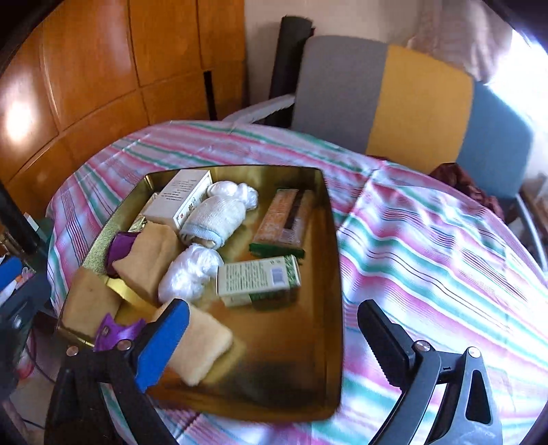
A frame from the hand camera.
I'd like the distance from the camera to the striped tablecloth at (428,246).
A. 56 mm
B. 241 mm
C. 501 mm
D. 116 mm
B.
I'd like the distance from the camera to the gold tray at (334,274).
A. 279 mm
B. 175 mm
B.
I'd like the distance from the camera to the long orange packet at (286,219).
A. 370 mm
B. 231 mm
B.
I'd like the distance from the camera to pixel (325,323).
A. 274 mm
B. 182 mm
B.
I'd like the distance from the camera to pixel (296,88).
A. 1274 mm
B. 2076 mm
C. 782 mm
C.
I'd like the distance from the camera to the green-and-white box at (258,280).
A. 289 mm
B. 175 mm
B.
